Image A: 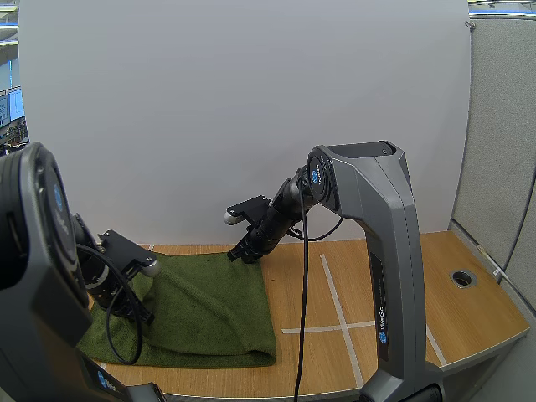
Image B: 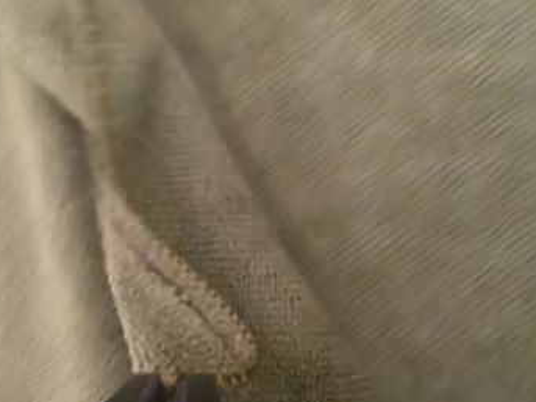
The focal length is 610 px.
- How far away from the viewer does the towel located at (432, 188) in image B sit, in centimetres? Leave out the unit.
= 19.3
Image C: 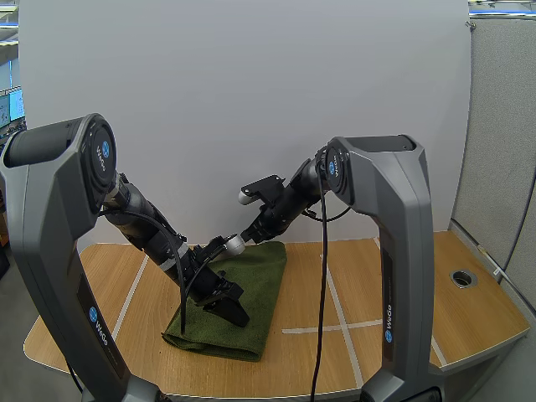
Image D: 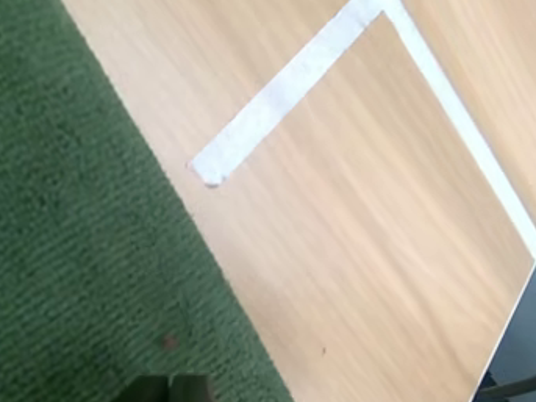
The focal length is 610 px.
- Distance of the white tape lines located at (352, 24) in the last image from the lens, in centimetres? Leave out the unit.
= 22.7
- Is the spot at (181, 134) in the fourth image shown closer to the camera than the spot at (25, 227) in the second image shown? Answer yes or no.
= yes
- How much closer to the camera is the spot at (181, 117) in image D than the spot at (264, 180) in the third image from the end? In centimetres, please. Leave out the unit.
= 2.7
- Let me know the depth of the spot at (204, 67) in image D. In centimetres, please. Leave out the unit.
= 18.5
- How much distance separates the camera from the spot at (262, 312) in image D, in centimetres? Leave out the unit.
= 18.7
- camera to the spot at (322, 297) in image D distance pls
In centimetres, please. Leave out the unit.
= 20.2
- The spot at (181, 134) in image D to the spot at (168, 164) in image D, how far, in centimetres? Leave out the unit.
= 1.0
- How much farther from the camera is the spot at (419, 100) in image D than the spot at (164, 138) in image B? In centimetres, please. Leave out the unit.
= 3.5
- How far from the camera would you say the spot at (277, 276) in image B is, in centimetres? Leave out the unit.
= 19.5
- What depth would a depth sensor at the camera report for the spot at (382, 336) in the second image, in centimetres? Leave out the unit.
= 18.7
